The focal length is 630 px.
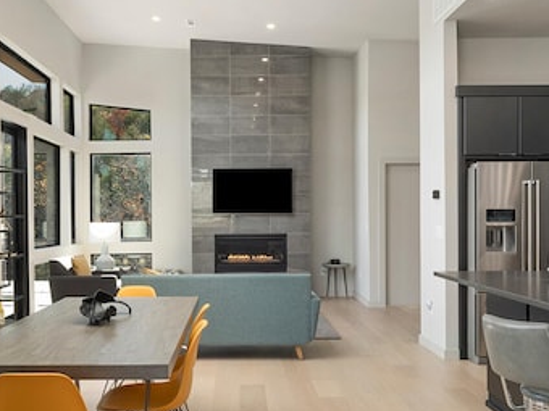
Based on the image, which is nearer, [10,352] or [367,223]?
[10,352]

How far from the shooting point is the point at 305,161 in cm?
925

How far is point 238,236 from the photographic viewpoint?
9117 mm

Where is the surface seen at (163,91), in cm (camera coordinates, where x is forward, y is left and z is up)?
(961, 171, 176)

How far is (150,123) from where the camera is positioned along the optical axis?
9.58 m

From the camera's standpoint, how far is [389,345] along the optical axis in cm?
612

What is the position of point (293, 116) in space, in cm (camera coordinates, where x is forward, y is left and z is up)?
(926, -26, 129)

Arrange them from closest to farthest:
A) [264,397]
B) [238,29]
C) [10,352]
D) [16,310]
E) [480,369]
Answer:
1. [10,352]
2. [264,397]
3. [480,369]
4. [16,310]
5. [238,29]

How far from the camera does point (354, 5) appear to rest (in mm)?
7290

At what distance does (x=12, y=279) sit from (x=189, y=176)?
134 inches

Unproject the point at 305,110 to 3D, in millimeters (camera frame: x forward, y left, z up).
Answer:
(9279, -444, 1384)

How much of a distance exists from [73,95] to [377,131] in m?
4.39

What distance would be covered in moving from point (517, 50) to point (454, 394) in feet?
11.1

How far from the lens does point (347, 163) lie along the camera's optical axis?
9669mm

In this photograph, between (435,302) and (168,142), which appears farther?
(168,142)

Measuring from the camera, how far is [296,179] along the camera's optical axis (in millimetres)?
9210

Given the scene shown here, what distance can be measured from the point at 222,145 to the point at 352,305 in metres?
2.94

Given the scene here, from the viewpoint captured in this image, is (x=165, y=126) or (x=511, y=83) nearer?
(x=511, y=83)

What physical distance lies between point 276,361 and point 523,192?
2512 millimetres

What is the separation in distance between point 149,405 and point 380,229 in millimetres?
6298

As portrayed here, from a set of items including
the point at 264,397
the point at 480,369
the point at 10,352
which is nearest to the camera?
the point at 10,352

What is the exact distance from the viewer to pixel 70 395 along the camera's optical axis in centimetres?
201

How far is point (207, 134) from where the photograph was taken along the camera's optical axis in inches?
359
